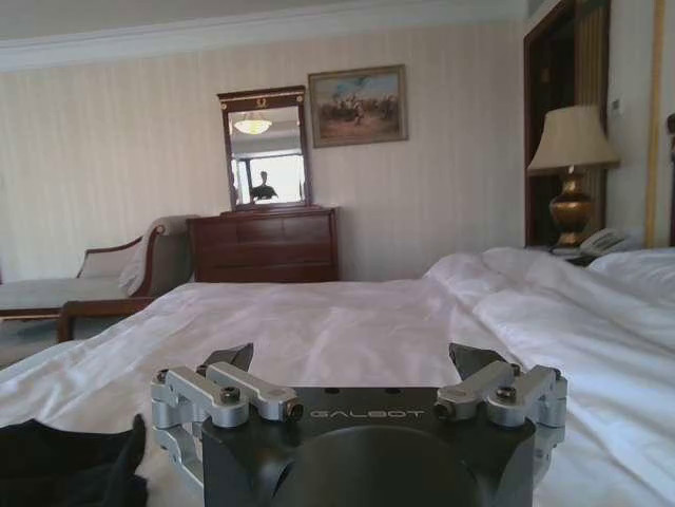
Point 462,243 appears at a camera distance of 350 cm.
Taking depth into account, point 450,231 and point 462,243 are 14 cm apart.
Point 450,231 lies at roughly 350 cm from the camera.
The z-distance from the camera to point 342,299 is 136 cm.
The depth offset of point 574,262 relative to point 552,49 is -124 cm.
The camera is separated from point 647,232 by 191 cm.
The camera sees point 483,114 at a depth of 335 cm.
